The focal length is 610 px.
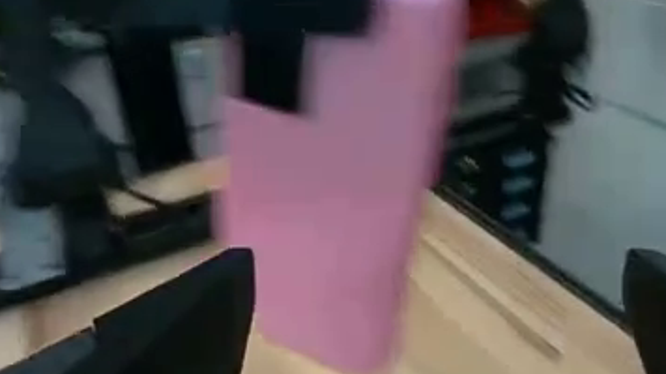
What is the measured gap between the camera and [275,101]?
0.188m

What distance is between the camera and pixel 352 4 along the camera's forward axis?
0.515 feet

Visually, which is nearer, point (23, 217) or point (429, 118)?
point (429, 118)

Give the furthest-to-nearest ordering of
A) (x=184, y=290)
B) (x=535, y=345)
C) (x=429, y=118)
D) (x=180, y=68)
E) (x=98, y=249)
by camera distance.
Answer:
(x=180, y=68)
(x=98, y=249)
(x=535, y=345)
(x=429, y=118)
(x=184, y=290)

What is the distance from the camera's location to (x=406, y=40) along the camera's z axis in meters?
0.158

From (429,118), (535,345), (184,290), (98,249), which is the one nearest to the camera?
(184,290)

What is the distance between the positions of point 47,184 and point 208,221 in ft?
0.564

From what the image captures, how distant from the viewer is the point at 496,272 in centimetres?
58.8

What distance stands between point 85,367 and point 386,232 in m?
0.131

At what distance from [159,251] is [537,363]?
15.66 inches

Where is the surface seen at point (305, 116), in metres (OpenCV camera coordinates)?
(-0.008, -0.021, 0.185)

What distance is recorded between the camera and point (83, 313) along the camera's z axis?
59.0 cm

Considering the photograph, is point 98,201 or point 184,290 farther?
point 98,201

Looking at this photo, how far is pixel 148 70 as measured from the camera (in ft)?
3.410

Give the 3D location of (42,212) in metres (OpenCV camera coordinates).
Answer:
(-0.276, 0.024, 0.603)

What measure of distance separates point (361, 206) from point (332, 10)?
0.202 ft

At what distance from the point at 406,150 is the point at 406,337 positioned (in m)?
0.379

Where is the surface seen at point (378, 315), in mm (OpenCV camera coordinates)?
(16, 44, 209)

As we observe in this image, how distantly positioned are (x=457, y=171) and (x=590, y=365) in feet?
1.174

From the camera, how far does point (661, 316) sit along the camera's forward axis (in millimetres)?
90

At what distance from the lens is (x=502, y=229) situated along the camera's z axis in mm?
651

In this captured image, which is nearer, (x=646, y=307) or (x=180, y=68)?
(x=646, y=307)

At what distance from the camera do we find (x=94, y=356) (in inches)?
2.72
